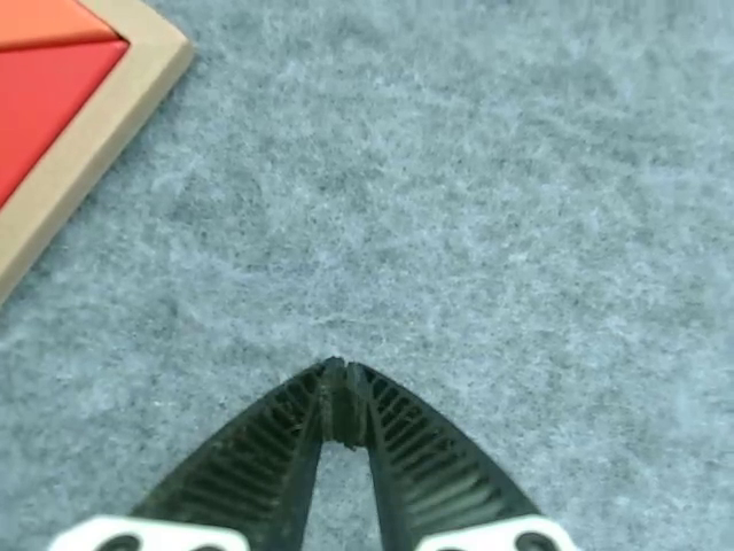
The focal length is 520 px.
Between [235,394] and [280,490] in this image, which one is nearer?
[280,490]

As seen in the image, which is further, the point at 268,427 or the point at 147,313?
the point at 147,313

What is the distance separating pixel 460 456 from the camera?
3.68 inches

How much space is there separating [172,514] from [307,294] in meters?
0.068

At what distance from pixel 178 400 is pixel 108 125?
7.1 centimetres

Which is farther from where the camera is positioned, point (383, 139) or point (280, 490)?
point (383, 139)

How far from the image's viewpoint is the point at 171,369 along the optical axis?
0.135 meters

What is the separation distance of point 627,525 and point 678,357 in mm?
47

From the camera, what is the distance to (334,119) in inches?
5.39

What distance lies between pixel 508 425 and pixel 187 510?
3.47 inches

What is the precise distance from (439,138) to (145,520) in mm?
108

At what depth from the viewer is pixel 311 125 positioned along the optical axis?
0.137 m

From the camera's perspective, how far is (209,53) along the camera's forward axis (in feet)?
0.445

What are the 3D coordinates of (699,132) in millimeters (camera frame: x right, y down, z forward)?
(86, -39, 141)

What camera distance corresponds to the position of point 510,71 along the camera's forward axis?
139mm

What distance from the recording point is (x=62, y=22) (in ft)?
0.411

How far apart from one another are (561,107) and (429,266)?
56 mm

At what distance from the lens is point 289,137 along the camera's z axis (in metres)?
0.136

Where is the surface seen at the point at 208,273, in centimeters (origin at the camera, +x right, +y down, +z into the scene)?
(-4.5, -0.1, 13.6)

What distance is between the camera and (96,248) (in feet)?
0.443

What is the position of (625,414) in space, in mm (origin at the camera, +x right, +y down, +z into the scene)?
(66, 37, 140)
